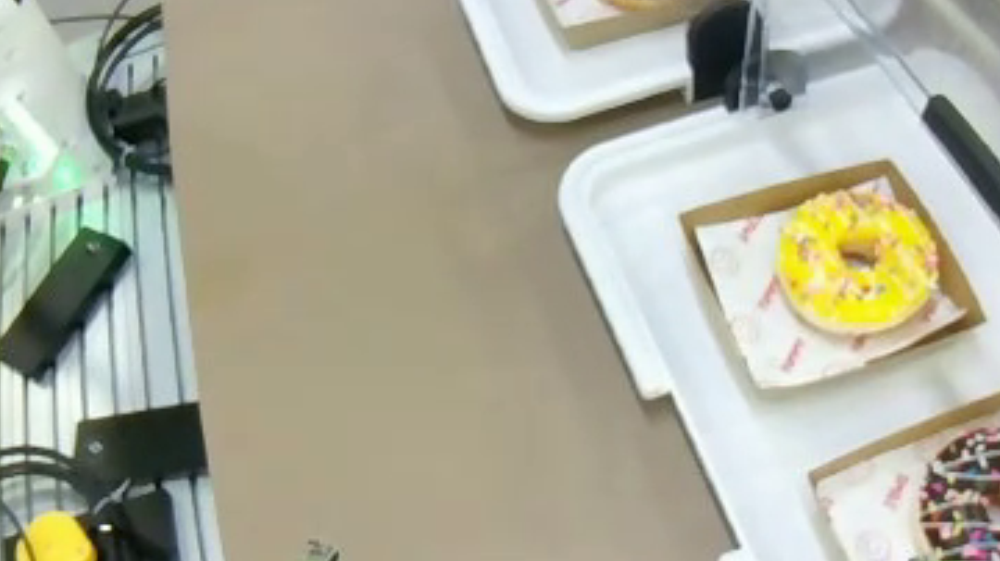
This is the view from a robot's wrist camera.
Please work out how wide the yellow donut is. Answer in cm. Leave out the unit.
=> 9.2
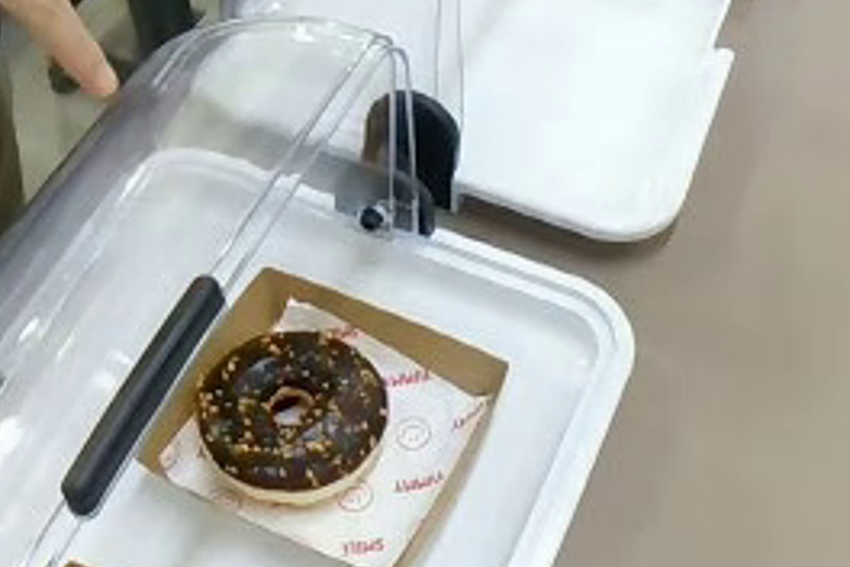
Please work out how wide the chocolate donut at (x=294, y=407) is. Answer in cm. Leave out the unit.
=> 9.3
